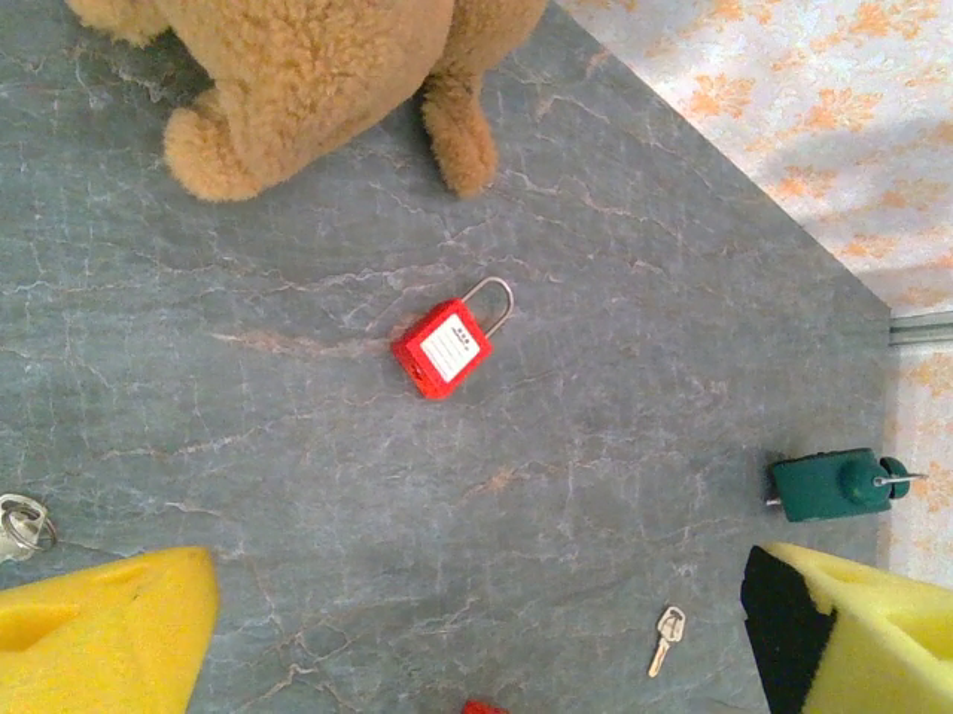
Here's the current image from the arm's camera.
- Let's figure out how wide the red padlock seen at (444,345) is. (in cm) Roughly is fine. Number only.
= 4
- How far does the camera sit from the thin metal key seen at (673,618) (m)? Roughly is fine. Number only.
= 0.45
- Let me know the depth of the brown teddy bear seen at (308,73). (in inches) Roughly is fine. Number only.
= 8
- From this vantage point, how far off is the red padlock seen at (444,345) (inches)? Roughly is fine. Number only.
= 13
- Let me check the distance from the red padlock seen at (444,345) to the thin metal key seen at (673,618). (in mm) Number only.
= 299
